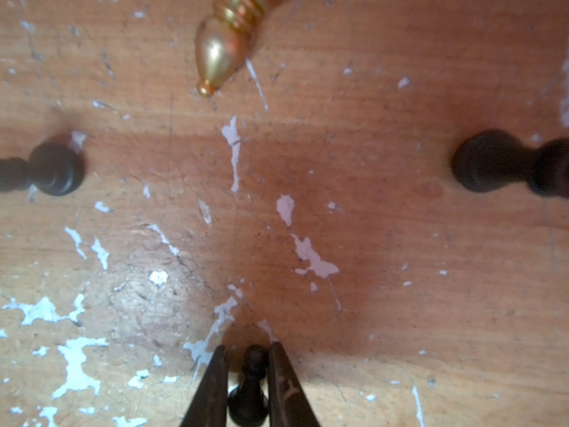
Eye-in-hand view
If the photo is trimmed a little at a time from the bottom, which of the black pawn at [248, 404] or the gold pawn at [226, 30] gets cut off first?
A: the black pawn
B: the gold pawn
A: the black pawn
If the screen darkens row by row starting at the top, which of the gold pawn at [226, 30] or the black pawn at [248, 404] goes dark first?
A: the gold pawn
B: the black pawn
A: the gold pawn
